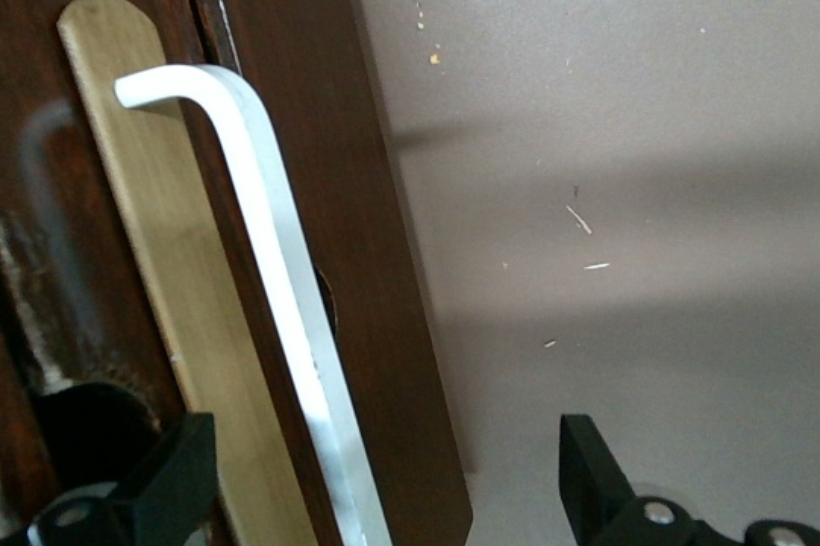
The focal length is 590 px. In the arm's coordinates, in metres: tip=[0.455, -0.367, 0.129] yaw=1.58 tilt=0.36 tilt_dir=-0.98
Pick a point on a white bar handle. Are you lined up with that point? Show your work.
White bar handle: at (281, 273)
Where the gripper would land: (387, 427)
Gap right in the image ≈ -0.013 m
Gap up in the image ≈ 0.055 m
Image right, in the arm's axes = (cos(yaw), sin(yaw)) = (cos(1.58), sin(1.58)) = (-0.009, 1.000)
Image up, in the arm's axes = (-sin(yaw), cos(yaw)) = (-1.000, -0.009)
Move = gap right × image right + gap up × image up = -0.013 × (-0.009, 1.000) + 0.055 × (-1.000, -0.009) = (-0.055, -0.013) m
Target = tip + move = (0.455, -0.367) + (-0.055, -0.013) = (0.400, -0.380) m
Distance to move = √((-0.055)² + (-0.013)²) = 0.057 m
Lined up (within 0.02 m)? 0.057 ≥ 0.02, so no
